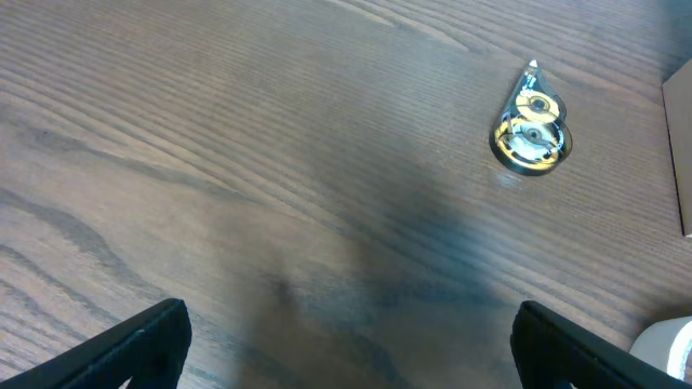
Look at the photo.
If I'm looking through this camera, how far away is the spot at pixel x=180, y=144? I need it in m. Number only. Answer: 0.214
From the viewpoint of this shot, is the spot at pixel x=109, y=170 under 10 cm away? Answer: No.
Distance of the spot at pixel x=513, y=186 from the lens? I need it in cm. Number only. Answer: 21.5
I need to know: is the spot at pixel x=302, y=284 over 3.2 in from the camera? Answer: Yes.
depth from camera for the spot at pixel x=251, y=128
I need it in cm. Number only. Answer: 22.3
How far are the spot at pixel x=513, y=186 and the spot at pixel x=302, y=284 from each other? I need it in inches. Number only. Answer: 5.5
